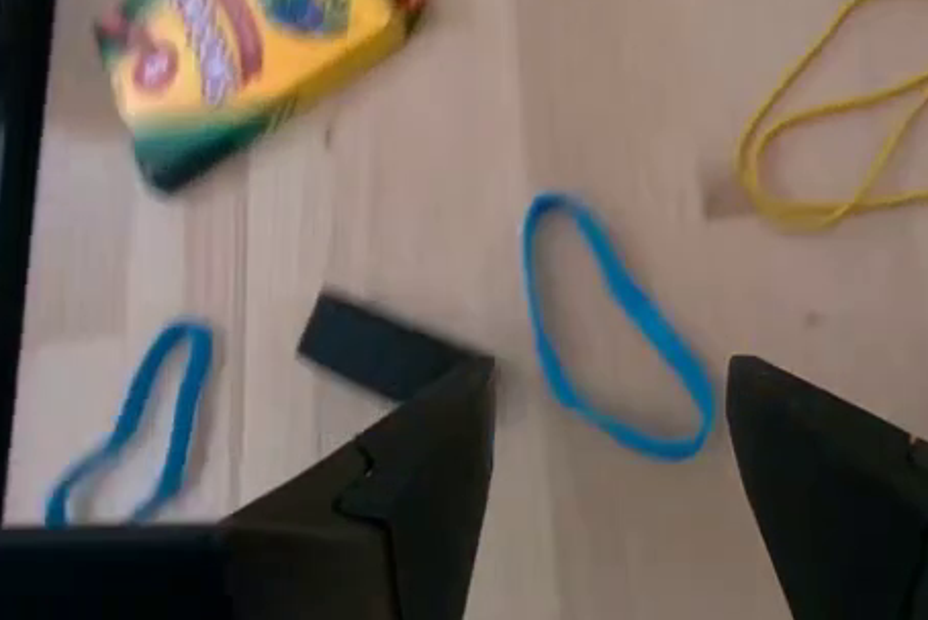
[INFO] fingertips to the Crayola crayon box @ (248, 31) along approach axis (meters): 0.129
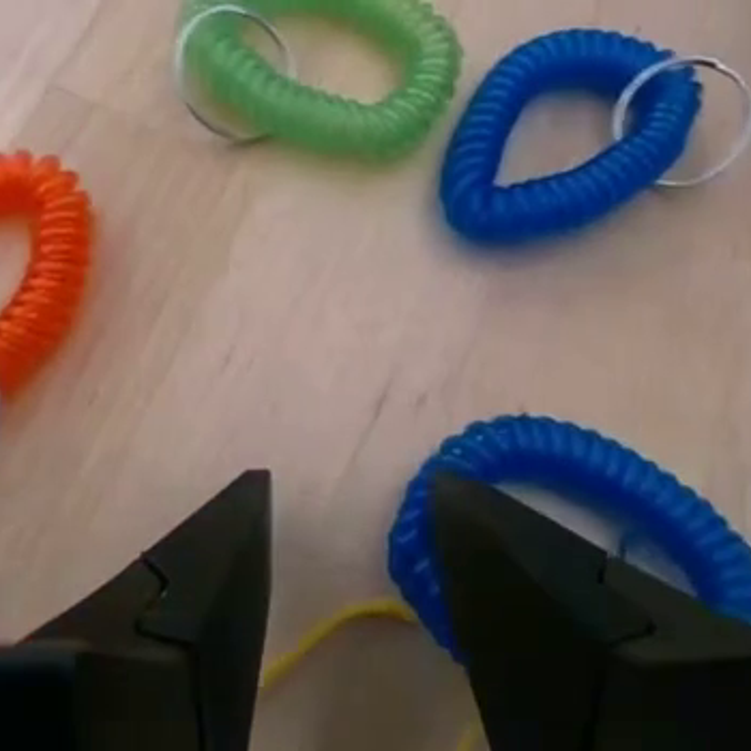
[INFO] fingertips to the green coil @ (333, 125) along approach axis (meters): 0.043
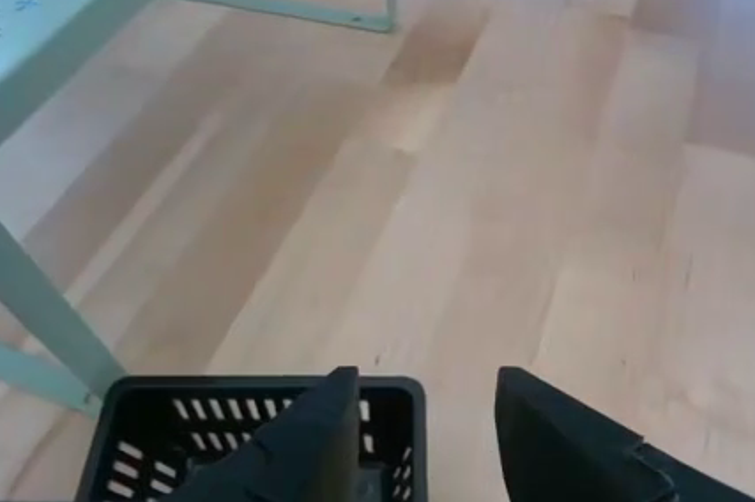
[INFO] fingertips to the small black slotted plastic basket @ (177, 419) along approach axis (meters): 0.089
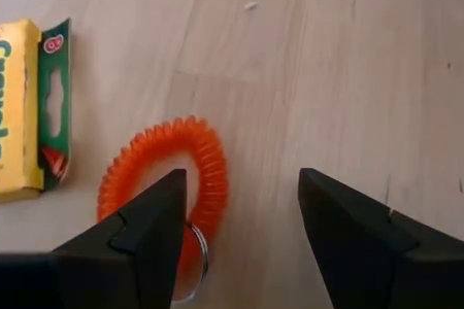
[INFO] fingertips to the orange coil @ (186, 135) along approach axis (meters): 0.014
